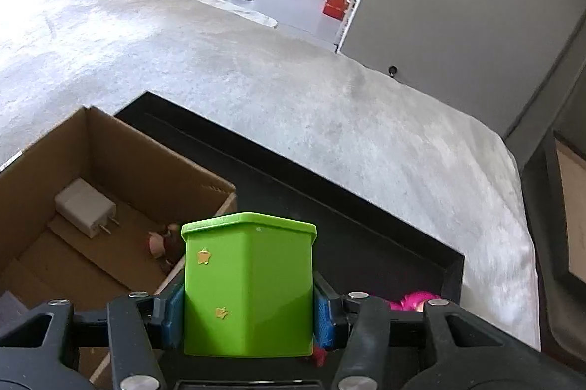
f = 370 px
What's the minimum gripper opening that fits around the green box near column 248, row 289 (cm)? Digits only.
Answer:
3.9
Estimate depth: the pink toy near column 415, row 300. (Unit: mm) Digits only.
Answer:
293
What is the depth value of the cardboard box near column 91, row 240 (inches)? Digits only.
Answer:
11.2
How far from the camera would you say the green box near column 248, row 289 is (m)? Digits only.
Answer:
0.099
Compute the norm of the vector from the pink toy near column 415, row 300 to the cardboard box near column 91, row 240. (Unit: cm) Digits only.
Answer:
28.1
